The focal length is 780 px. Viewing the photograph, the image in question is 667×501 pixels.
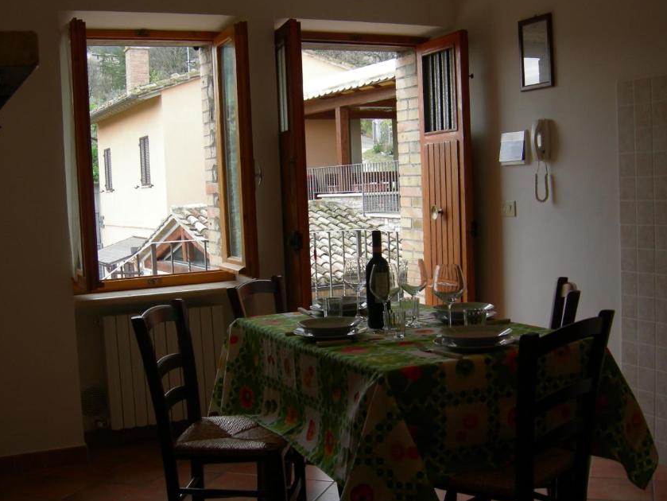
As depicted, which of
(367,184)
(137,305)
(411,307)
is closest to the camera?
(411,307)

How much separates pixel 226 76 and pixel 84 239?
46.1 inches

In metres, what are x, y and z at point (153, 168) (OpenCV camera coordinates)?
(-1.44, -0.65, 6.19)

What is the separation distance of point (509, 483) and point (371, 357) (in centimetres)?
49

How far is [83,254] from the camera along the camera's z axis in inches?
152

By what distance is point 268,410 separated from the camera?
8.86 ft

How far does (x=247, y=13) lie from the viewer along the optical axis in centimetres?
413

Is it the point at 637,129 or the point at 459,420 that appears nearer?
the point at 459,420

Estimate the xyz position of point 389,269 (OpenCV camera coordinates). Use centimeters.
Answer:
(19, 7, 269)

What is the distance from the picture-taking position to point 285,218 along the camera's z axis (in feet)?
14.0

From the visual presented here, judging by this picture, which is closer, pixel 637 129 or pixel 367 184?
pixel 637 129

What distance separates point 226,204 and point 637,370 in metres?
2.27

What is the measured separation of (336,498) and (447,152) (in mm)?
2157

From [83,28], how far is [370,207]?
267 inches

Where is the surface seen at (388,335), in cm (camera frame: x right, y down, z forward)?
(18, 28, 255)

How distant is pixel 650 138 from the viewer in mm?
3410

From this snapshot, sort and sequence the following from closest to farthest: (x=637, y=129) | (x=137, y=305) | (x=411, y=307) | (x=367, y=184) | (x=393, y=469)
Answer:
(x=393, y=469)
(x=411, y=307)
(x=637, y=129)
(x=137, y=305)
(x=367, y=184)

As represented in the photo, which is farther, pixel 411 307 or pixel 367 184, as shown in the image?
pixel 367 184

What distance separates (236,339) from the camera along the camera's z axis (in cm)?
289

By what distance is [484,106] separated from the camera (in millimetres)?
4450

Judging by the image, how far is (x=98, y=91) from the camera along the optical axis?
14.6 feet

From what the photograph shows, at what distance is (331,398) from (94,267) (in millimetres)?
1983

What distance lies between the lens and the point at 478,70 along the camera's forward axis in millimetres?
4470
